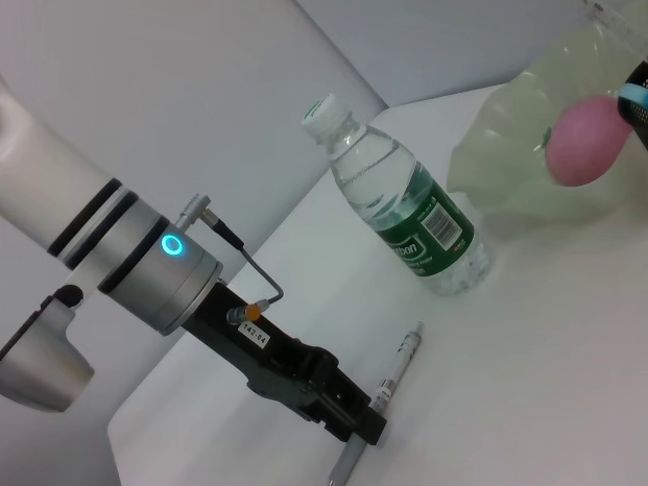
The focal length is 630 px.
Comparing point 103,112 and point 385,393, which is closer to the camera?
point 385,393

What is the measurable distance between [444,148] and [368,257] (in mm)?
157

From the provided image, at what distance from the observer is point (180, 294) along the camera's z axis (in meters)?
0.36

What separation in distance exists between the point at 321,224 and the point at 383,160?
0.36 m

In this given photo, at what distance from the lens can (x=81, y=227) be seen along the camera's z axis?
1.110 feet

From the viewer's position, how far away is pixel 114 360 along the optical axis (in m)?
0.85

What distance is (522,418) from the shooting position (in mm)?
358

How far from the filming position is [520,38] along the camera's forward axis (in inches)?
25.24

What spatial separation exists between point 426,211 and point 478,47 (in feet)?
1.07

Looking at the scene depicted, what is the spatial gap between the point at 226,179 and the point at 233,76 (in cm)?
14.0

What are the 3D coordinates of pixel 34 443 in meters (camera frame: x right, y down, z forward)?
(-0.366, 0.255, 0.813)

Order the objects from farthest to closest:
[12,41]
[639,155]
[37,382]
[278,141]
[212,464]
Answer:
[278,141], [12,41], [212,464], [639,155], [37,382]

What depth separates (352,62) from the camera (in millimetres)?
897

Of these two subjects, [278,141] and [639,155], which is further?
[278,141]

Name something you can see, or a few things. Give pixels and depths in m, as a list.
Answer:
- pen (392, 384): 0.454 m

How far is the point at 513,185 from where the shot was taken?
1.658ft

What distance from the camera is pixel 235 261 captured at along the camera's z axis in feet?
3.00

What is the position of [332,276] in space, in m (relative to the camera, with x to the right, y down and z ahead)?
(0.009, 0.036, 0.665)
